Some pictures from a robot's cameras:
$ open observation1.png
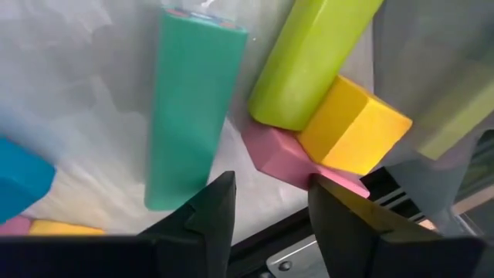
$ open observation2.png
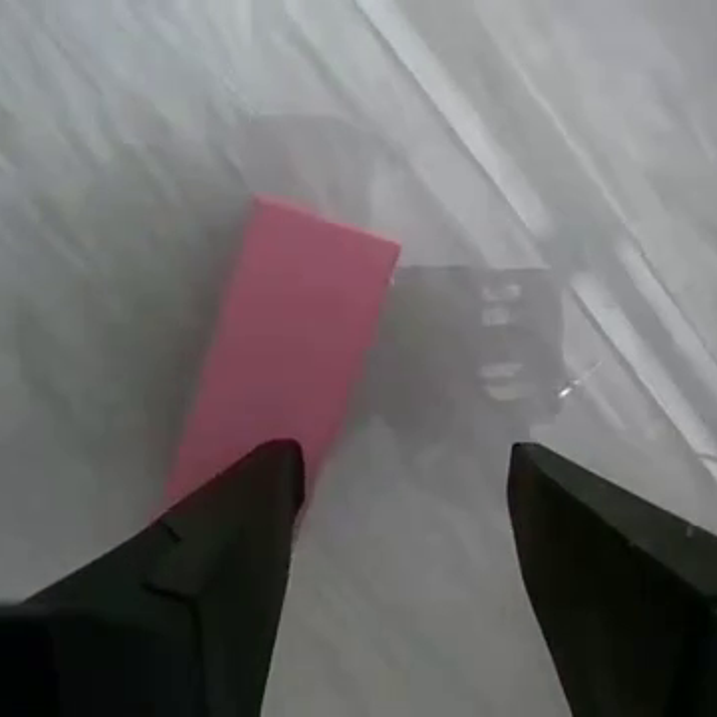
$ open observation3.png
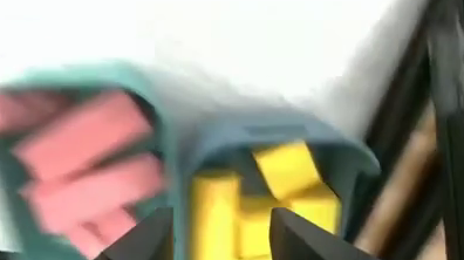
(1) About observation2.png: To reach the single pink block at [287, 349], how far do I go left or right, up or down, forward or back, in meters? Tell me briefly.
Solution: 0.020 m left, 0.020 m up and 0.004 m forward, gripper frame.
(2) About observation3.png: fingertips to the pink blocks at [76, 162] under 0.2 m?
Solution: Yep
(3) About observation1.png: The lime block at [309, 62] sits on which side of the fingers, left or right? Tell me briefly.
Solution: Easy: right.
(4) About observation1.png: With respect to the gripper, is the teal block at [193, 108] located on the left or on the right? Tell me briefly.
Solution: Left, no doubt.
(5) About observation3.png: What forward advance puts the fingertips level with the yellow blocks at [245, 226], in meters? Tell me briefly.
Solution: I'd say 0.098 m.
